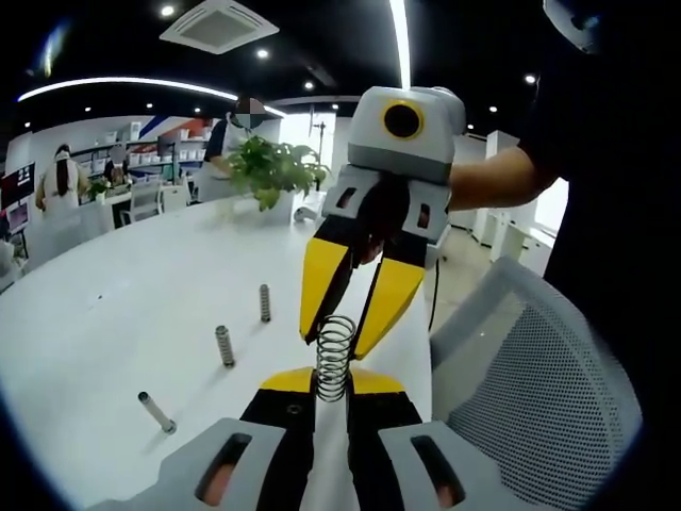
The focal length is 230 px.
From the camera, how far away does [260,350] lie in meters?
0.26

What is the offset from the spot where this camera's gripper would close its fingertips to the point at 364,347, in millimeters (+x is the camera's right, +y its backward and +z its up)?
(7, 32, 26)

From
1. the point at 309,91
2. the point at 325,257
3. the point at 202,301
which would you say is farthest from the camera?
the point at 309,91

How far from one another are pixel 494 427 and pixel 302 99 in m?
5.91

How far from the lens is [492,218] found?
3995mm

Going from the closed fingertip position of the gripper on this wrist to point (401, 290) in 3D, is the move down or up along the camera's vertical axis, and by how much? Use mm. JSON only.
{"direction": "up", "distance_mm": 48}

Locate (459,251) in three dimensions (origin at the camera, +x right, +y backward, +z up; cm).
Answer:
(229.0, -383.1, 23.4)

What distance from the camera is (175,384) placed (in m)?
0.18

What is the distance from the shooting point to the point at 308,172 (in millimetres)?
795

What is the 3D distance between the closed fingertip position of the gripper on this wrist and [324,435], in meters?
0.11

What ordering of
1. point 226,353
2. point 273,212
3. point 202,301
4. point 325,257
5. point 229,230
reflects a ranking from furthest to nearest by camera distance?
point 273,212
point 229,230
point 202,301
point 226,353
point 325,257

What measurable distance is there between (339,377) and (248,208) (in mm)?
1108

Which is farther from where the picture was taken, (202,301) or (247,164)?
(247,164)

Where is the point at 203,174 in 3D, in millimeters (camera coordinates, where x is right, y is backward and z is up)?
(-916, -1251, 614)

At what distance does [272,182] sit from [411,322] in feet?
2.09

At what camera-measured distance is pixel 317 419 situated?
0.18 metres

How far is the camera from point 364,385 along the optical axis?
0.283 feet

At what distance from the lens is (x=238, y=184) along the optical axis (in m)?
0.76

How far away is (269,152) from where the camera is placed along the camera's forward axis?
70.5cm

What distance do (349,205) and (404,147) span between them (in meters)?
0.06

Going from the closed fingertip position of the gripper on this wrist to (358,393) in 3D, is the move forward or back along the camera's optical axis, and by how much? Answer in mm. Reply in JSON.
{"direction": "back", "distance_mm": 34}

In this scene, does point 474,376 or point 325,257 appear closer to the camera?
point 325,257

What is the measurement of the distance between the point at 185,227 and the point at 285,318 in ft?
2.15

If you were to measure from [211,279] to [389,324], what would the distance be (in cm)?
40.6

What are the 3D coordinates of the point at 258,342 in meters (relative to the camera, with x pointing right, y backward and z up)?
(-0.105, -0.269, -0.102)

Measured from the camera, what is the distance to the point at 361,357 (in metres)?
0.09
